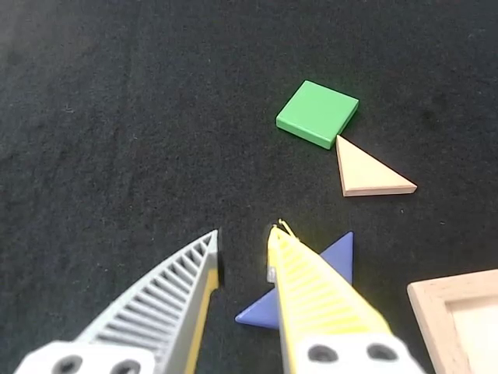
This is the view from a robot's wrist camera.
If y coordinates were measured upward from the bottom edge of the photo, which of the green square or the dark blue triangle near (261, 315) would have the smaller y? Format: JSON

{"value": "the dark blue triangle"}

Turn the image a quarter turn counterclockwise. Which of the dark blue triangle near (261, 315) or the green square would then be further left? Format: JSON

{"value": "the green square"}

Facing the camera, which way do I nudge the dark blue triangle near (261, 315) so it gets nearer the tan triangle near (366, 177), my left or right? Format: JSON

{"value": "left"}

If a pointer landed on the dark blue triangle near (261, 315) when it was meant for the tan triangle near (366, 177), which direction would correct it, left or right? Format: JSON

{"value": "right"}

